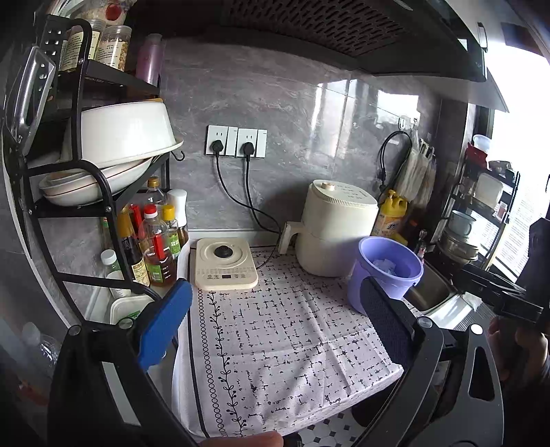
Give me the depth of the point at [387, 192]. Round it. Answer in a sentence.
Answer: Along the camera's viewing axis, the point at [387, 192] is 82 cm out.
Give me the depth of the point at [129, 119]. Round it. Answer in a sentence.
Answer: Along the camera's viewing axis, the point at [129, 119] is 19 cm out.
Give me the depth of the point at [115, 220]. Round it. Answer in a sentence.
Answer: Along the camera's viewing axis, the point at [115, 220] is 20 cm out.
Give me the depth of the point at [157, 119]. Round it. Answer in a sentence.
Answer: Along the camera's viewing axis, the point at [157, 119] is 24 cm out.
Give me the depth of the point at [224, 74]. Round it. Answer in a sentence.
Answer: Along the camera's viewing axis, the point at [224, 74] is 48 cm out.
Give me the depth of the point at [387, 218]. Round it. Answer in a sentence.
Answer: Along the camera's viewing axis, the point at [387, 218] is 81 cm out.
